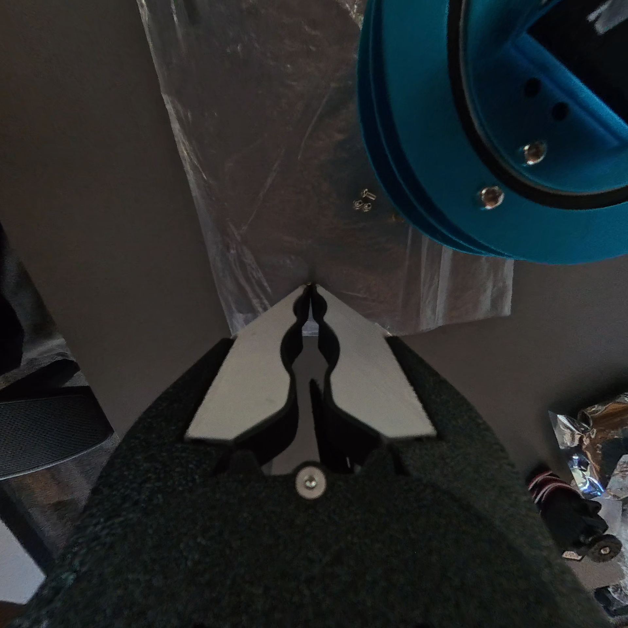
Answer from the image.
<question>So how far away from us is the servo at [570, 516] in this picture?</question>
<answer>176 millimeters</answer>
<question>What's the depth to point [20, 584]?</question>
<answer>1127 millimeters</answer>
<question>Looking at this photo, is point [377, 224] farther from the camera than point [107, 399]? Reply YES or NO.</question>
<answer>NO</answer>
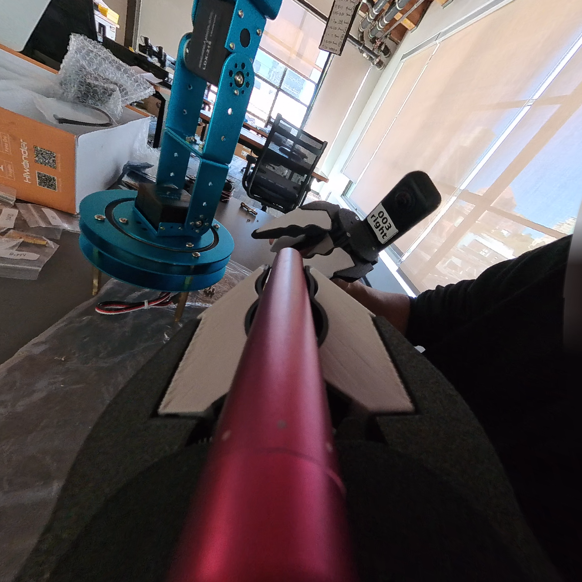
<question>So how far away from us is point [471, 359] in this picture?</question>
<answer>309 millimeters</answer>
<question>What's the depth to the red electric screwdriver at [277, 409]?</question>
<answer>49 millimeters</answer>
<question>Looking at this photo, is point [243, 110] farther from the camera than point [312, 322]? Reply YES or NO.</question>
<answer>YES</answer>
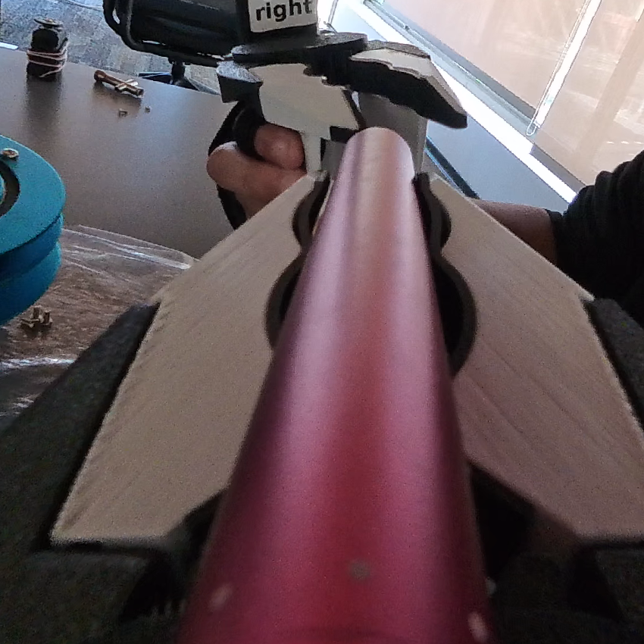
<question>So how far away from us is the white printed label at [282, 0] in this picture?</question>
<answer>308 millimeters</answer>
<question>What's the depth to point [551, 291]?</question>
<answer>93 millimeters</answer>
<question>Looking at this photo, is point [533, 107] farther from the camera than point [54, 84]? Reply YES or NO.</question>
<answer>YES</answer>
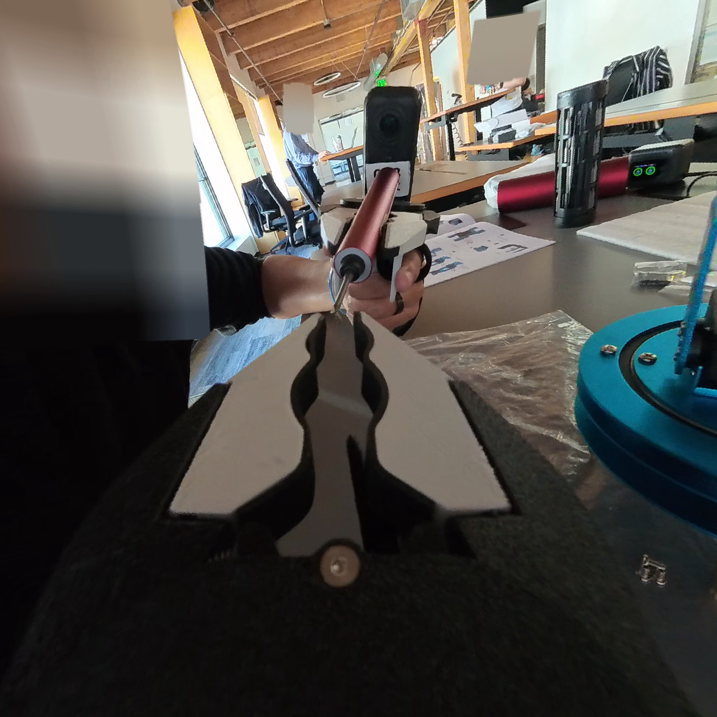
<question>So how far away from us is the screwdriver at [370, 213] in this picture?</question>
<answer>198 millimeters</answer>
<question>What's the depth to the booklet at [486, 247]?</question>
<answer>547 millimeters</answer>
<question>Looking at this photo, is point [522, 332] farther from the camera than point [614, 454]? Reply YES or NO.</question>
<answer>YES</answer>
